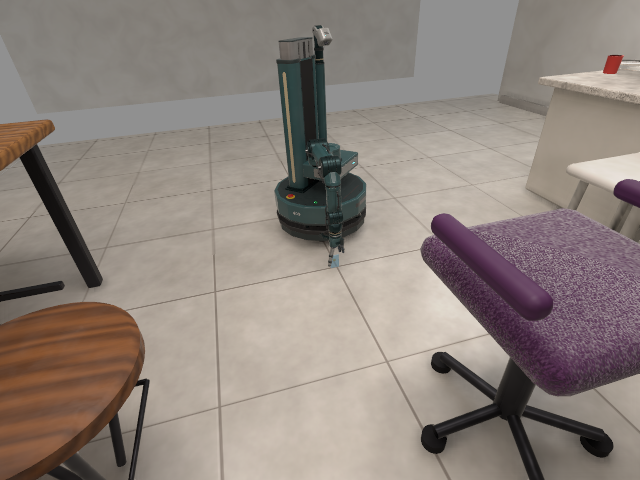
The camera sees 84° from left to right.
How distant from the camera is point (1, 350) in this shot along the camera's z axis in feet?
2.49

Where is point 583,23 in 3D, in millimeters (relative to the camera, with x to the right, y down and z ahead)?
(2509, -2062, 3360)

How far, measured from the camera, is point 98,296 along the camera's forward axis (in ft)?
5.47

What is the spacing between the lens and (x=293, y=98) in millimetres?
1703

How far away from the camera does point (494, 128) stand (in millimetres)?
3589

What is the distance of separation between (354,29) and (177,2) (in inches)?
105.82

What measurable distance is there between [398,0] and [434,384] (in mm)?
6334

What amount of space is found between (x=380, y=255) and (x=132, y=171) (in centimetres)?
236.5

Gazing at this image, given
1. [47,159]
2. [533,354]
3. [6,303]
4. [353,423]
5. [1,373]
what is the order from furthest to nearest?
[47,159]
[6,303]
[353,423]
[1,373]
[533,354]

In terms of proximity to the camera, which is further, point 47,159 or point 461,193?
point 47,159

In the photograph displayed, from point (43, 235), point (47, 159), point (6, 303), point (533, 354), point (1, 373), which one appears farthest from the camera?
point (47, 159)

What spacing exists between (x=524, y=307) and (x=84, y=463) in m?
0.90

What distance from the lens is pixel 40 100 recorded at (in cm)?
512.9

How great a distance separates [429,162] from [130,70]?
4768 millimetres

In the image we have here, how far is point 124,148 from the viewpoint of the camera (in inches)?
141.55

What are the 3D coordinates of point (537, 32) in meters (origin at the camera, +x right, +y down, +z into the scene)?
(2.371, -2.262, 3.846)

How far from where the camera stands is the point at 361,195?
1905 millimetres

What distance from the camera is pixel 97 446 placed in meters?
1.08

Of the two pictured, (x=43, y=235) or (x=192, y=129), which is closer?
(x=43, y=235)

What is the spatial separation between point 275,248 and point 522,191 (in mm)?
1711

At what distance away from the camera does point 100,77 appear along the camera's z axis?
203.87 inches

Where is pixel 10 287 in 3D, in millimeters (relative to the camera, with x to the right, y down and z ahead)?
(-1541, 236, 1756)

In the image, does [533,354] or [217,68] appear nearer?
[533,354]
